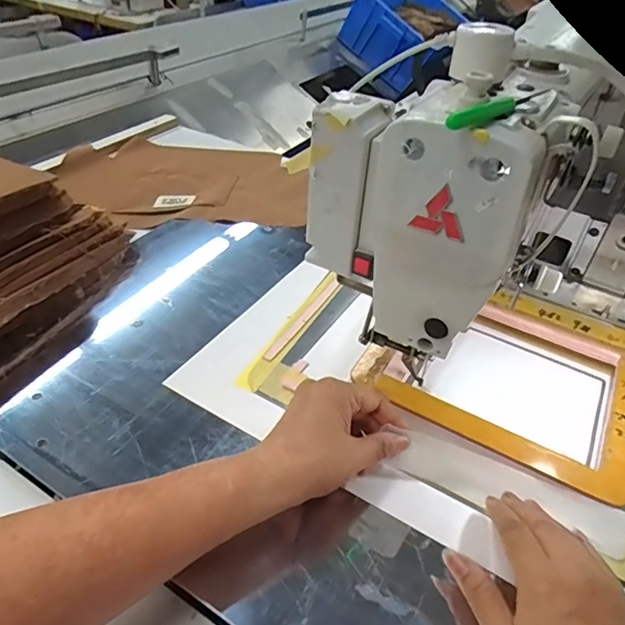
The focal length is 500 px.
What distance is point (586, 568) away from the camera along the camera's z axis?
0.31 meters

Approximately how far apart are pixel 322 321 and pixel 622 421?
29.1cm

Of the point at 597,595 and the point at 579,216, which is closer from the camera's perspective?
the point at 597,595

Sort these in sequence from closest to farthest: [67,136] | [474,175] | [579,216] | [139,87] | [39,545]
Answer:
1. [39,545]
2. [474,175]
3. [579,216]
4. [67,136]
5. [139,87]

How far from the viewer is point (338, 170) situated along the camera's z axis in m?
0.35

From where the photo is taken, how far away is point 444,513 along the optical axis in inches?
15.30

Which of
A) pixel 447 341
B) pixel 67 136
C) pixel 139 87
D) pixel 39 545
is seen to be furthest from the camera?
pixel 139 87

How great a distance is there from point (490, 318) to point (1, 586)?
1.485ft

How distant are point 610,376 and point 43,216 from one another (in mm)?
599

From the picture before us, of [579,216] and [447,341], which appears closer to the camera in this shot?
[447,341]

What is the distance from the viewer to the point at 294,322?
540 mm

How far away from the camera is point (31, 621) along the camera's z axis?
0.823 feet

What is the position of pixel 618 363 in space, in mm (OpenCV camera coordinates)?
(294, 49, 487)

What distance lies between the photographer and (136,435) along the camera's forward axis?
0.42 m

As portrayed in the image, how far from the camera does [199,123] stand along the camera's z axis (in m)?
1.31

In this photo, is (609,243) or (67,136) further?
(67,136)

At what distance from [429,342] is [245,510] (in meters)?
0.19

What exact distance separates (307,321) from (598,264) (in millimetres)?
317

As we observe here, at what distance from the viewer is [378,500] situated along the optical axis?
39.0 cm

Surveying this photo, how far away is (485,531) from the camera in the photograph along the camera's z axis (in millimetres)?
376

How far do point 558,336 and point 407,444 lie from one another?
22.1cm

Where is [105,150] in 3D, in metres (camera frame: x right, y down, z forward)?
(-0.354, -0.277, 0.864)

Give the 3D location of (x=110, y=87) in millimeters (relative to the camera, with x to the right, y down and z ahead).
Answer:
(-467, -520, 1166)
